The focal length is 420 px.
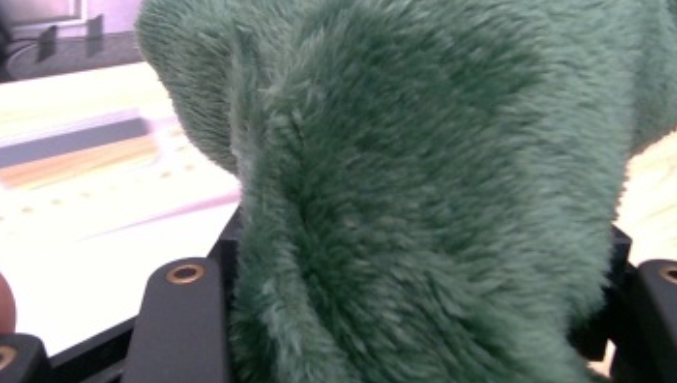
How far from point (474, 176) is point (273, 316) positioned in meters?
0.038

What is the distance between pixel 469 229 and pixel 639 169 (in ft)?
1.209

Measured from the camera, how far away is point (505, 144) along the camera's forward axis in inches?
2.41

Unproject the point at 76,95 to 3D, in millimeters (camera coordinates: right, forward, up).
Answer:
(-208, 340, 76)

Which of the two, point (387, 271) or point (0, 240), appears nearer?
point (387, 271)

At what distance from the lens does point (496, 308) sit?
5.9 cm

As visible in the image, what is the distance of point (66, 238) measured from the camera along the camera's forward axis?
263 mm

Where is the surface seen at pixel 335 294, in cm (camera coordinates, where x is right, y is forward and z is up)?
(0.0, 6.5, -1.6)

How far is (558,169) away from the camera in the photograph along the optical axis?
0.061 meters

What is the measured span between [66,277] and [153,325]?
23.7 centimetres

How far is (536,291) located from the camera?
0.061 m

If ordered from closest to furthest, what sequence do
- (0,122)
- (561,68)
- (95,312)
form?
1. (561,68)
2. (95,312)
3. (0,122)

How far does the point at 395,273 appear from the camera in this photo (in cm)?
6.2

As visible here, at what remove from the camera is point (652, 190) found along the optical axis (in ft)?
1.084

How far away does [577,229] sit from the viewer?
0.063 meters

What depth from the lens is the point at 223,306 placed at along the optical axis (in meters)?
0.070

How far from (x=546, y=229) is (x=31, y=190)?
0.261 metres

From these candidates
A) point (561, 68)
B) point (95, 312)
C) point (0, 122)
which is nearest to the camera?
point (561, 68)

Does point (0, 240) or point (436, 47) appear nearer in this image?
point (436, 47)

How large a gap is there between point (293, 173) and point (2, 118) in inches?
14.07

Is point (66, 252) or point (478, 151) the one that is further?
point (66, 252)

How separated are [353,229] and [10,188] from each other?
9.40 inches

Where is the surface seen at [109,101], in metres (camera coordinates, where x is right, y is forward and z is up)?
(-0.181, 0.338, 0.071)
